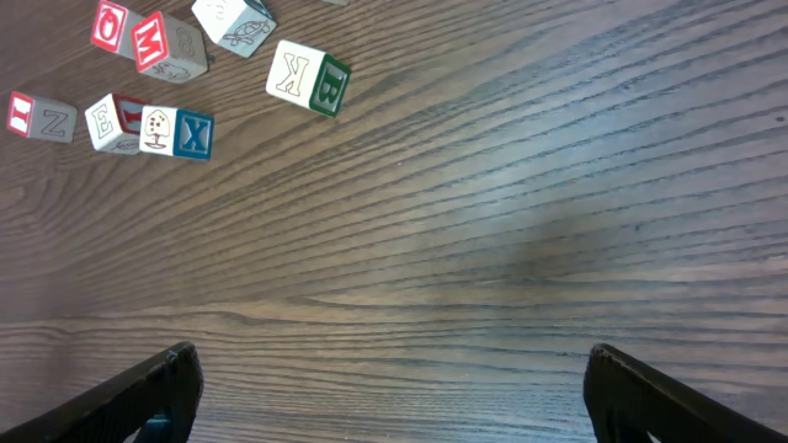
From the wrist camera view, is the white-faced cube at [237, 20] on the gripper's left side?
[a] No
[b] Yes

b

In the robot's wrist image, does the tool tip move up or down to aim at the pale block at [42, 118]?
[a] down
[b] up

b

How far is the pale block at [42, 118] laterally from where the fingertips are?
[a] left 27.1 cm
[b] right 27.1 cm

a

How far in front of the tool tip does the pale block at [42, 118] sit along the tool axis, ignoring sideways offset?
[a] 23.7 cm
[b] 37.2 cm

a

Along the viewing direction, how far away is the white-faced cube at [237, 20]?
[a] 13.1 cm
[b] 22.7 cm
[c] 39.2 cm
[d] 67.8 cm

b

